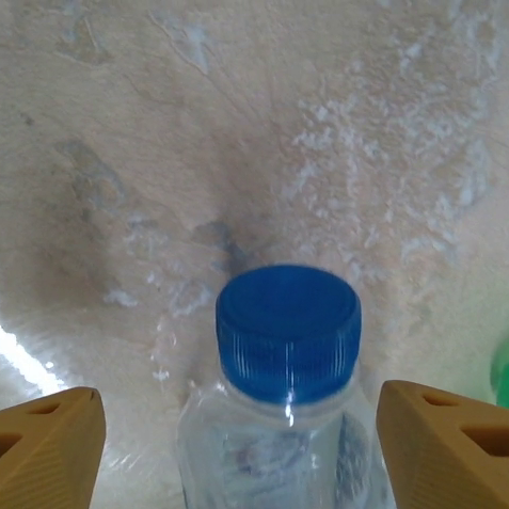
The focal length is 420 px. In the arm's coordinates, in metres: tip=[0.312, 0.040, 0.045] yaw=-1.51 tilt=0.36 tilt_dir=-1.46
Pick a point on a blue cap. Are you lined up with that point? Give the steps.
Blue cap: pixel (288, 319)
Going straight down, the gripper lands at: (200, 327)
Error right in the image ≈ 0.010 m
Error up in the image ≈ 0.021 m
Image right, in the arm's axes = (cos(yaw), sin(yaw)) = (cos(-1.51), sin(-1.51)) = (0.061, -0.998)
Image up, in the arm's axes = (-sin(yaw), cos(yaw)) = (0.998, 0.061)
Move = error right × image right + error up × image up = 0.010 × (0.061, -0.998) + 0.021 × (0.998, 0.061) = (0.022, -0.009) m
Target = tip + move = (0.312, 0.040) + (0.022, -0.009) = (0.334, 0.031) m
Distance to move = √(0.022² + (-0.009)²) = 0.024 m
Lined up (within 0.02 m)? 0.024 ≥ 0.02, so no
